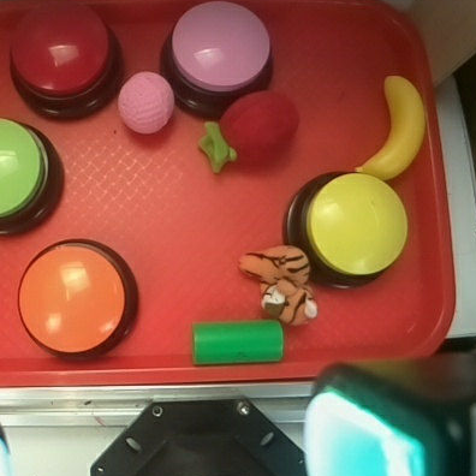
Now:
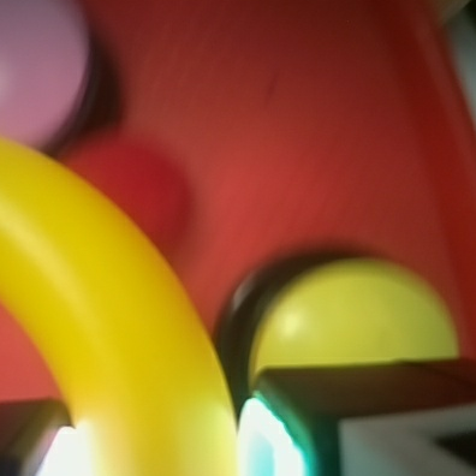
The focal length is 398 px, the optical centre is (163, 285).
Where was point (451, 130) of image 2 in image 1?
[425, 136]
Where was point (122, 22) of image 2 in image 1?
[274, 47]
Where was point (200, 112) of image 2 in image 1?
[303, 99]
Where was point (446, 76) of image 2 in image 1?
[428, 109]
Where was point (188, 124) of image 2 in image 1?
[295, 103]
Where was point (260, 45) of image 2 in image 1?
[339, 76]
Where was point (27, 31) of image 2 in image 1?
[239, 38]
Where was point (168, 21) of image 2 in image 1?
[297, 53]
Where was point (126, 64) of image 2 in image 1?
[272, 67]
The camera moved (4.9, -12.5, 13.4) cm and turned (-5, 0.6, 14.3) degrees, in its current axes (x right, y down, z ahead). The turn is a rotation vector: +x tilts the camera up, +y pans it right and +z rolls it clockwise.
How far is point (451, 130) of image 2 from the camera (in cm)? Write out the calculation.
In image 1: (425, 136)
Lens distortion: too large to triangulate
Depth by eye ≈ 14.4 cm
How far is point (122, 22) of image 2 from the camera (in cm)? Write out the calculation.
In image 1: (274, 47)
Lens distortion: too large to triangulate
Depth by eye ≈ 15.5 cm
